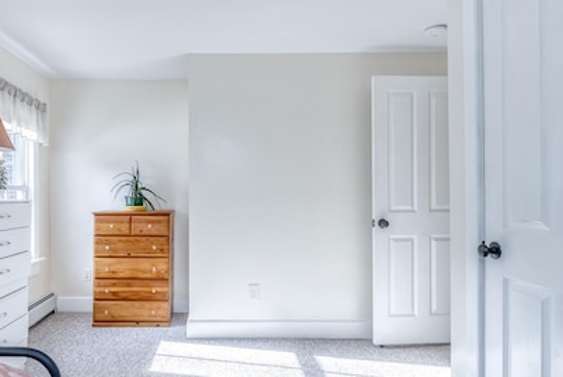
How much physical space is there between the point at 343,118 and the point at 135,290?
91.7 inches

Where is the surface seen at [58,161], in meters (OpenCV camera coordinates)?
(-2.22, -0.26, 4.10)

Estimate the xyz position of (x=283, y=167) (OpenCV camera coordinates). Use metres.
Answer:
(0.01, -0.17, 3.56)

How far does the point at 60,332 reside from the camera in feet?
11.2

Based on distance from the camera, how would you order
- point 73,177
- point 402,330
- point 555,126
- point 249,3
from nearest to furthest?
point 555,126 < point 249,3 < point 402,330 < point 73,177

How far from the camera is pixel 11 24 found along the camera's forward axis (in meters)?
2.85

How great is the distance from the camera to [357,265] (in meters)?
3.60

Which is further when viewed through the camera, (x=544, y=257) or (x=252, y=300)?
(x=252, y=300)

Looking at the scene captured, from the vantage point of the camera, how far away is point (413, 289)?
11.1 ft

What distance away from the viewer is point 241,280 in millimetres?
3500

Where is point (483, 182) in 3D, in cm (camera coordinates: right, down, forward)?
(85, -2, 191)

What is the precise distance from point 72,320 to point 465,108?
143 inches

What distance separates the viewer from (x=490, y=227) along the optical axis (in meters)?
1.86

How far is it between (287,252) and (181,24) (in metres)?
1.90

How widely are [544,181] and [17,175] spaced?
12.5ft

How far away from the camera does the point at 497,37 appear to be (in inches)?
72.1

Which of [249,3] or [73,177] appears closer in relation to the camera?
[249,3]

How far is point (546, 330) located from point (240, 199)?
2.38m

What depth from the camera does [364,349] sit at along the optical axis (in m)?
3.28

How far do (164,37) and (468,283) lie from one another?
2.56m

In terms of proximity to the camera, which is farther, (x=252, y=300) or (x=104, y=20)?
(x=252, y=300)

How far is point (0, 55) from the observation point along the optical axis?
321 centimetres

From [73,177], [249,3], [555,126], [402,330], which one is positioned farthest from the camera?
[73,177]
